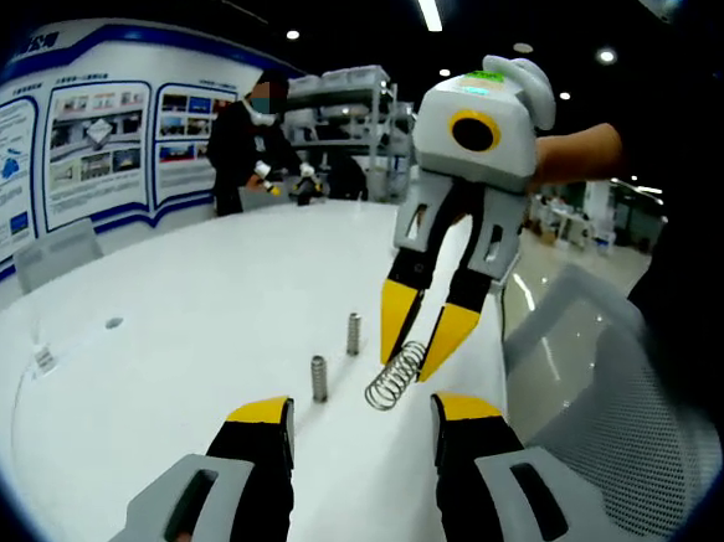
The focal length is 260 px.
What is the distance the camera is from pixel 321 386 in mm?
245

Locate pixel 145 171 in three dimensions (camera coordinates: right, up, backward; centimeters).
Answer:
(-172.9, 81.1, -146.8)

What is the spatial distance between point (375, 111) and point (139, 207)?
2.10 meters

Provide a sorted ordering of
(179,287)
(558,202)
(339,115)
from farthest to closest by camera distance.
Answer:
1. (558,202)
2. (339,115)
3. (179,287)

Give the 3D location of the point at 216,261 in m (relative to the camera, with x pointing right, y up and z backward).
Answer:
(-0.374, 0.027, -0.605)

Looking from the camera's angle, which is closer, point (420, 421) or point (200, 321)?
point (420, 421)

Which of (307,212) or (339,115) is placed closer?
(307,212)

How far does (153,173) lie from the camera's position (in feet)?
5.06

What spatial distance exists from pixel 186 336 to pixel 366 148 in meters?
2.36

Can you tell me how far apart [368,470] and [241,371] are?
187mm

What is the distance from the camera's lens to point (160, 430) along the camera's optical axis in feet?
0.56

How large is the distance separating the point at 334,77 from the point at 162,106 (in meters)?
1.63

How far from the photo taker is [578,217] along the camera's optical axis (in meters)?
3.69

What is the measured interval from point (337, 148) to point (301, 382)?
2.40 meters

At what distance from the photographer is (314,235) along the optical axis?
86.7cm

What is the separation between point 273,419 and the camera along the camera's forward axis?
3.18 inches

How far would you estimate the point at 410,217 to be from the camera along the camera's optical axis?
0.524 ft

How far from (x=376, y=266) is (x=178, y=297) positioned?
0.45 meters

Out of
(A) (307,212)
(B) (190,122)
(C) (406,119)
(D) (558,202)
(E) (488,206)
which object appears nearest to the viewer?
(E) (488,206)

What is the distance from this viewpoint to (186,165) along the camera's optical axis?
184.3 centimetres

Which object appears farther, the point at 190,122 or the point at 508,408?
the point at 190,122

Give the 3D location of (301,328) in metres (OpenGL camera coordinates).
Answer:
(-0.089, -0.084, -0.374)

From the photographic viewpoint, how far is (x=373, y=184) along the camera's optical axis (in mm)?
2245
